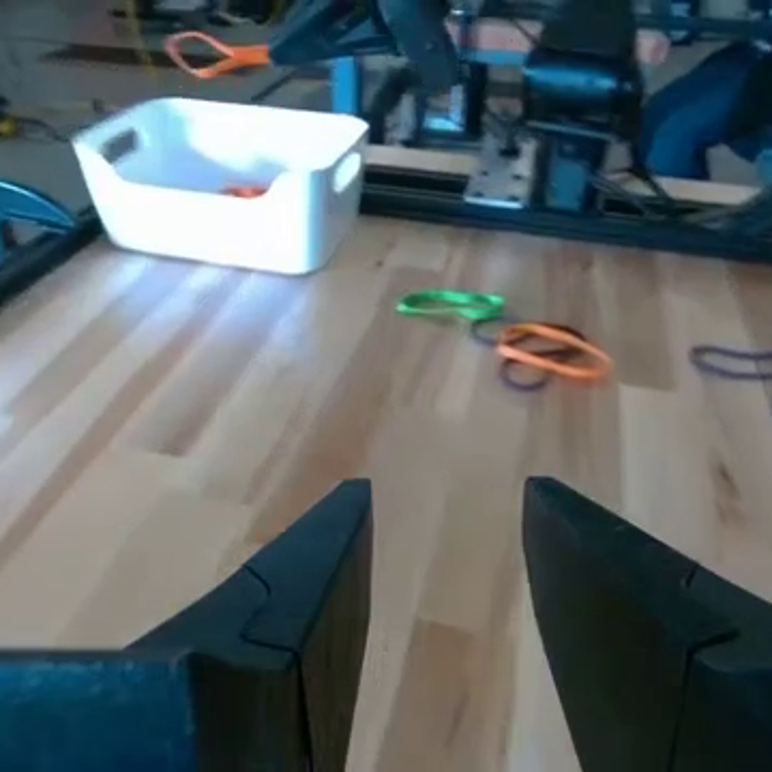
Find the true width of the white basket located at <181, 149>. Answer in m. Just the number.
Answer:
0.205
